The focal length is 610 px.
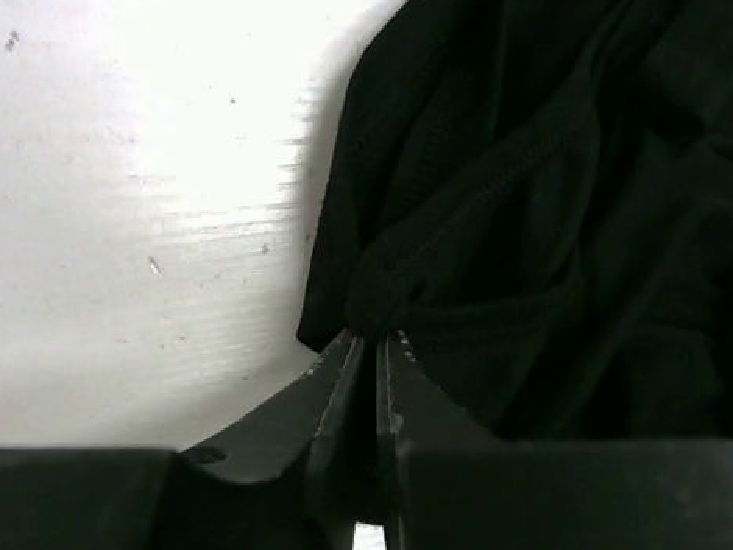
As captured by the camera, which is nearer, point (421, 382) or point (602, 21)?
point (421, 382)

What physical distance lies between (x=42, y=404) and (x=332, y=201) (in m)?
0.091

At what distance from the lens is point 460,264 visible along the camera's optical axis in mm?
176

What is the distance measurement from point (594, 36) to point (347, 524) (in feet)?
0.567

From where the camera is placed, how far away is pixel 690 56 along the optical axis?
20.1 cm

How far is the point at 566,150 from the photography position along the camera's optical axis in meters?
0.185

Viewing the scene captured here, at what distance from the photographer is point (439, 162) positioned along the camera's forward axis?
0.593 feet

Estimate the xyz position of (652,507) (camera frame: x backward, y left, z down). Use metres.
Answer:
(-0.031, -0.015, 0.012)

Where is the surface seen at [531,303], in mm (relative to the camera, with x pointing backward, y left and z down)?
(-179, -49, 8)

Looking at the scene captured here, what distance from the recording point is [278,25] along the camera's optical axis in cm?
17.7

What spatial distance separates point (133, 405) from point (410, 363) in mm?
85

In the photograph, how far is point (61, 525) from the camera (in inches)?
1.26

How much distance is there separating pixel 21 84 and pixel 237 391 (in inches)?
3.79

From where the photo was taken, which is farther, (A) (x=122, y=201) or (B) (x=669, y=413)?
(B) (x=669, y=413)

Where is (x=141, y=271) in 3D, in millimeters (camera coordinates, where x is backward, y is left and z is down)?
(-163, 60, -1)

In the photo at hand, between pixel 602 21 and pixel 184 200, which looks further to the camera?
pixel 602 21

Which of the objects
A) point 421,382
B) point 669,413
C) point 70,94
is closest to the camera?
point 421,382

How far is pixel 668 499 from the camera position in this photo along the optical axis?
3.1 centimetres

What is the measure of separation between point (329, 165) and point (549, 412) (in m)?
0.101

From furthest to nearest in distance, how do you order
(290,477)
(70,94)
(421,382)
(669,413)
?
(669,413)
(70,94)
(421,382)
(290,477)

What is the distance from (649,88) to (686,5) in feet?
0.133

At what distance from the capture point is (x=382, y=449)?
7.8cm

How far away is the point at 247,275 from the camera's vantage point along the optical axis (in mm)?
173
